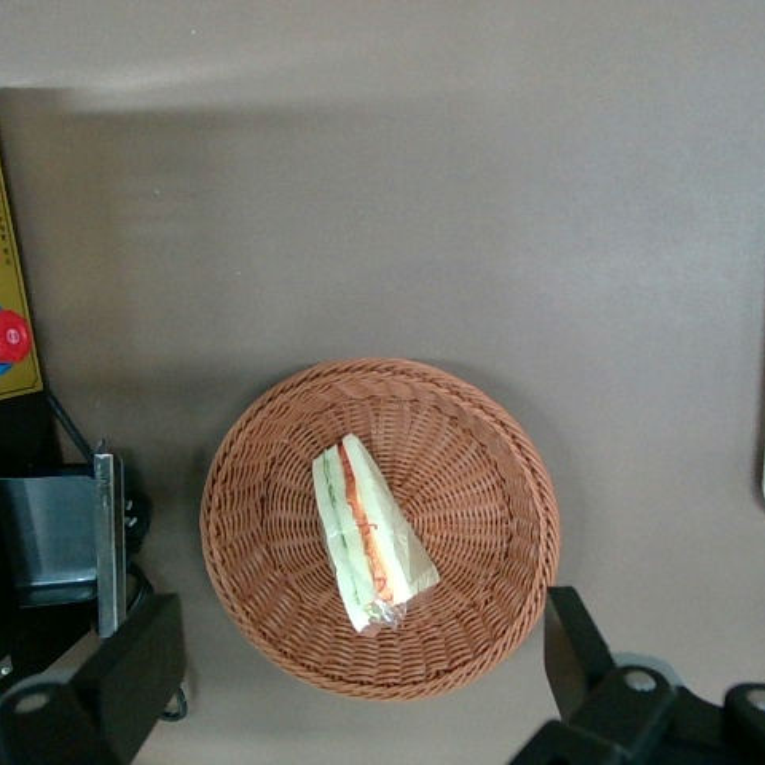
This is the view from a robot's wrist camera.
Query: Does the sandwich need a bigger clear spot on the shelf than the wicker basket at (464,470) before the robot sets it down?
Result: No.
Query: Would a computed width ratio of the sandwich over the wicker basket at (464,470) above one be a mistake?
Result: Yes.
